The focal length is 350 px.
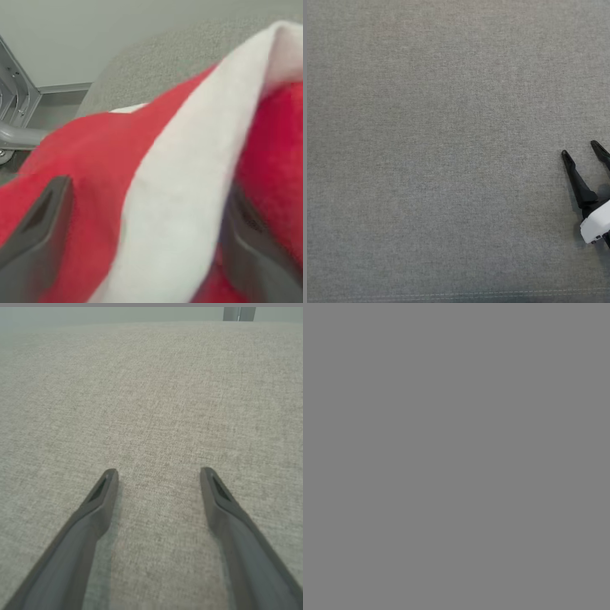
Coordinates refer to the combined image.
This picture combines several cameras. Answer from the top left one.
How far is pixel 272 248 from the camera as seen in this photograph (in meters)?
0.075

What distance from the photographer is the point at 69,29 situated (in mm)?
658

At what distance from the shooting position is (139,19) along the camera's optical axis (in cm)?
61.7

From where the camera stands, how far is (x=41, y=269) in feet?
0.250

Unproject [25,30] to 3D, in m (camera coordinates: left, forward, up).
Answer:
(0.246, 0.676, 0.237)

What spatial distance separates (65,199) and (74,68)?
679 millimetres

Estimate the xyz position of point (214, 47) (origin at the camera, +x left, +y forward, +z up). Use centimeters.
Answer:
(-5.0, 28.7, 8.4)

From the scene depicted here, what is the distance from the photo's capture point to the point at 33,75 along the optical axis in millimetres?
765

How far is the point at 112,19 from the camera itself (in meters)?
0.627

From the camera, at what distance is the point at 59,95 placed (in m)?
0.810

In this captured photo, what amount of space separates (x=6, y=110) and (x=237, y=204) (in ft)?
2.621

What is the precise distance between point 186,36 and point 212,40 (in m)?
0.033

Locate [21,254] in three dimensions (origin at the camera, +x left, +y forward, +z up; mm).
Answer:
(29, 74, -23)

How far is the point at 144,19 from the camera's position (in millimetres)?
616

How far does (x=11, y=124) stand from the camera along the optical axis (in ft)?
2.518

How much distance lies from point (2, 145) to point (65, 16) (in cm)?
28.7
